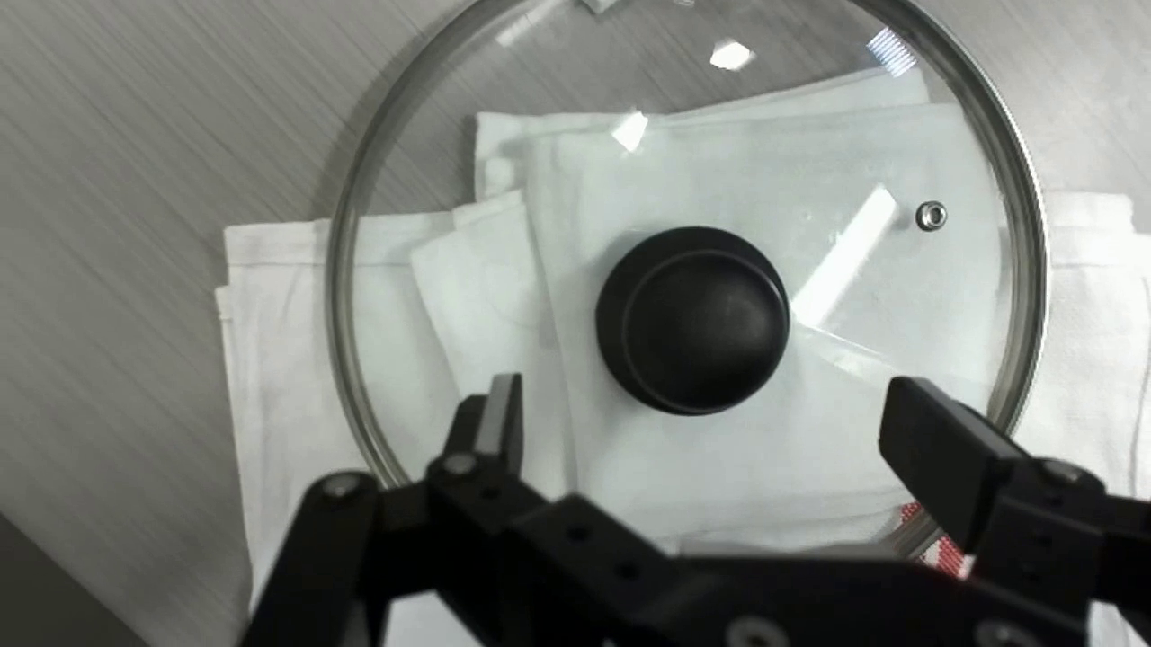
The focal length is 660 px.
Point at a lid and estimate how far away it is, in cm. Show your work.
Location: (793, 124)
Edge pixels: (328, 273), (1045, 273)
Size in the image = 1045 - 328 = 717 px
Actual size ≈ 25.5 cm
Depth = focal length × actual size / size in the image = 660 × 25.5 / 717 = 23.5 cm
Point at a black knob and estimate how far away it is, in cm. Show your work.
Location: (693, 315)
Edge pixels: (596, 321), (789, 321)
Size in the image = 789 - 596 = 193 px
Actual size ≈ 6.0 cm
Depth = focal length × actual size / size in the image = 660 × 6.0 / 193 = 20.5 cm
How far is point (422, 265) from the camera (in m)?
0.226
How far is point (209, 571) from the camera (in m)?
0.256
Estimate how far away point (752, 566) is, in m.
0.094
